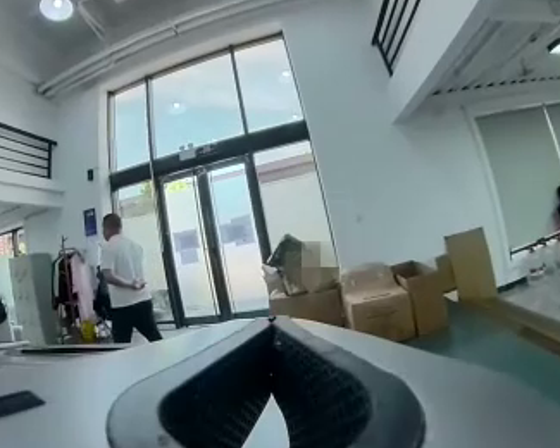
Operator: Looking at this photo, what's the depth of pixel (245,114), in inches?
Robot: Roughly 145.0 inches.
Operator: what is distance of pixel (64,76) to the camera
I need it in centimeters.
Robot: The camera is 331.2 centimeters from pixel (64,76).
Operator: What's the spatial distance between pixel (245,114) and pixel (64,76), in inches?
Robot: They're about 135.7 inches apart.
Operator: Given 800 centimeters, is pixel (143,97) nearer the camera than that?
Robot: yes
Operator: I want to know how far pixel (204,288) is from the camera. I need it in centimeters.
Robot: Somewhere near 375.8 centimeters.
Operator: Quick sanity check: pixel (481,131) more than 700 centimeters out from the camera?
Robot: no
